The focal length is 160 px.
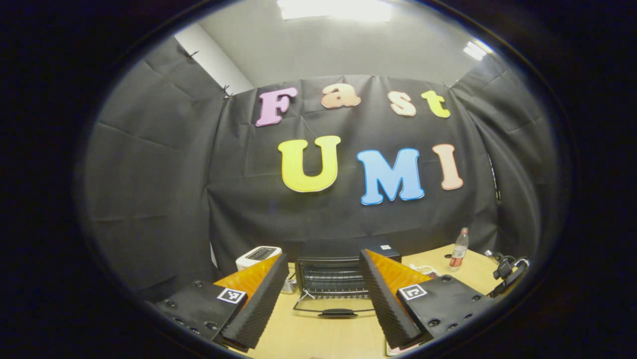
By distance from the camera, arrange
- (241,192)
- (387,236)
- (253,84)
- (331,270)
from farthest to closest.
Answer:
(253,84)
(241,192)
(387,236)
(331,270)

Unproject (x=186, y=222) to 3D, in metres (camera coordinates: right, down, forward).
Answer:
(-0.722, 0.243, 0.625)

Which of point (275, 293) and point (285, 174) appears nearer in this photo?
point (275, 293)

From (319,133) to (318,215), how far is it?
1.719 feet

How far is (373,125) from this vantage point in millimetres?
852

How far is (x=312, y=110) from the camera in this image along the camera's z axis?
0.938 meters

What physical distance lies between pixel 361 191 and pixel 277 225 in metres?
0.492

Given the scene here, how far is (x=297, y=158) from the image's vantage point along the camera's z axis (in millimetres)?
873

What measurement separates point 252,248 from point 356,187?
2.389 feet

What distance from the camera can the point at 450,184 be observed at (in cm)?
71.1

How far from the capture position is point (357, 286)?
1.496ft

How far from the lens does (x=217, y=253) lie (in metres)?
0.829

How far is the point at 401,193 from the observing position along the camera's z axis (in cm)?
76.5

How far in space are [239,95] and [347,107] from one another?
0.944 meters

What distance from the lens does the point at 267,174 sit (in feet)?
2.890

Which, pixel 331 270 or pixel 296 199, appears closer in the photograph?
pixel 331 270

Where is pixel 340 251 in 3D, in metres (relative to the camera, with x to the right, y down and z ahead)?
(0.081, 0.282, 0.529)

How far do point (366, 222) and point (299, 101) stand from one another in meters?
0.976

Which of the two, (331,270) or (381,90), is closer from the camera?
(331,270)

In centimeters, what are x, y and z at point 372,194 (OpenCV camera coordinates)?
(28.2, 6.6, 78.9)

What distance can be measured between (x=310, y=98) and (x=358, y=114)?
359mm

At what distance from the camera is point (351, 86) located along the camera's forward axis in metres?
0.942

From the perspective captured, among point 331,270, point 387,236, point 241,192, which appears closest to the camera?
point 331,270
